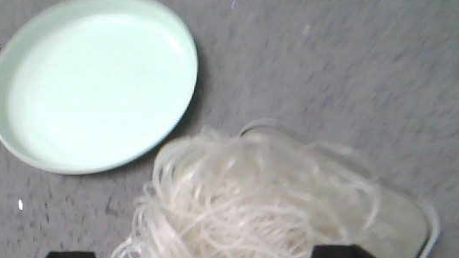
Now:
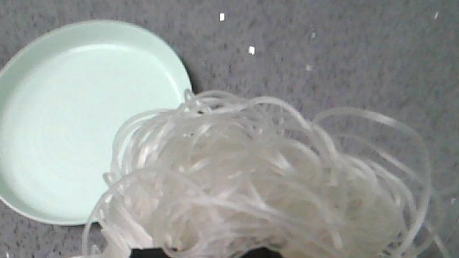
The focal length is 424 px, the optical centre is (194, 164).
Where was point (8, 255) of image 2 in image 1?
[21, 206]
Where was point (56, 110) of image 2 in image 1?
[65, 73]
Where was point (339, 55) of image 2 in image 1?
[333, 18]
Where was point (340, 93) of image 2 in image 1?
[334, 52]
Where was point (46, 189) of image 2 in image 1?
[57, 144]
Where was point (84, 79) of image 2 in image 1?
[91, 45]
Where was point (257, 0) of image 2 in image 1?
out of view
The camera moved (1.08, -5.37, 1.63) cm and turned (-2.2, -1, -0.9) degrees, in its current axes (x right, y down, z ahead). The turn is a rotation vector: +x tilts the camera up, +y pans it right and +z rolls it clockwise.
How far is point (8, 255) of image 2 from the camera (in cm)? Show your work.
In image 1: (21, 206)
Lens distortion: small
With the camera's turn undone = (21, 206) rotated by (2.2, 1, 0.9) degrees = (30, 187)
Parallax in y = 187 - 255 = -68 px
Pixels from centre = 187 - 164 = 23 px
Depth = (focal length × move down - pixels from centre × move ahead) / parallax = (424 × (-5.37) - 23 × 1.63) / (-68) = (-2276.88 - 37.49) / (-68) = -2314.37 / (-68) = 34.0 cm
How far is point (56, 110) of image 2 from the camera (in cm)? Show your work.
In image 1: (65, 73)
Lens distortion: small
With the camera's turn undone = (65, 73) rotated by (2.2, 1, 0.9) degrees = (73, 54)
Parallax in y = 54 - 110 = -56 px
Pixels from centre = 54 - 164 = -110 px
Depth = (focal length × move down - pixels from centre × move ahead) / parallax = (424 × (-5.37) - (-110) × 1.63) / (-56) = (-2276.88 - (-179.3)) / (-56) = -2097.58 / (-56) = 37.5 cm
